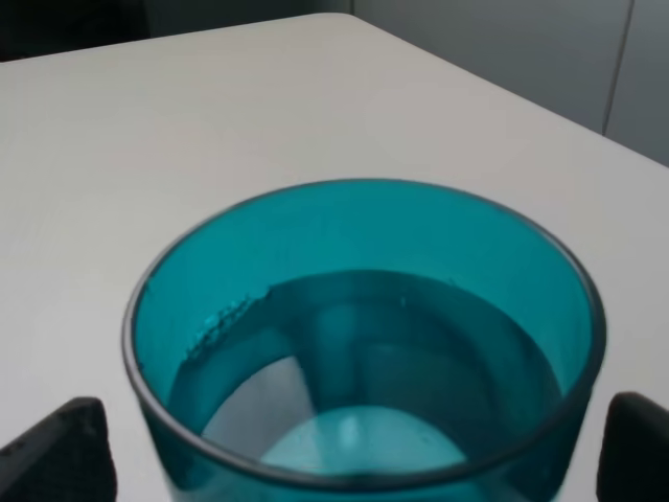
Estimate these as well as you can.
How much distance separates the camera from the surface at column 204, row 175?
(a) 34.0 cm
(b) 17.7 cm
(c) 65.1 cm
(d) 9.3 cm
(a) 34.0 cm
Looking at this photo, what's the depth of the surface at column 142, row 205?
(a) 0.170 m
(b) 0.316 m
(b) 0.316 m
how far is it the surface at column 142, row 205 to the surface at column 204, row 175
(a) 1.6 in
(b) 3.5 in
(a) 1.6 in
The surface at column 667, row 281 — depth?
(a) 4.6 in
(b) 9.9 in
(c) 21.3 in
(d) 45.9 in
(b) 9.9 in
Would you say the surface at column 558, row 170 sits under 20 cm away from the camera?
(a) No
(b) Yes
(a) No
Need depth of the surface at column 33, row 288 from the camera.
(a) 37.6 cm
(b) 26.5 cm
(b) 26.5 cm
